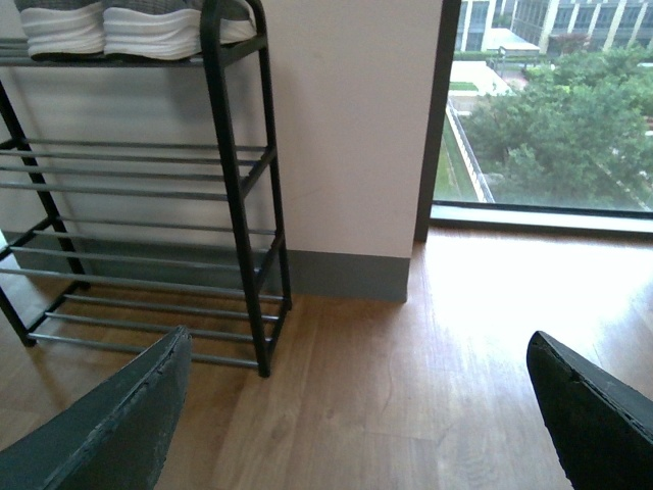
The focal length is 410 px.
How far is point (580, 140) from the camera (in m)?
1.12
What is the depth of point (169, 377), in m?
0.09
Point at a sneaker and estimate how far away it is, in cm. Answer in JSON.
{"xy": [57, 26], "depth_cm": 44.8}
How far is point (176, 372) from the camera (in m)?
0.09
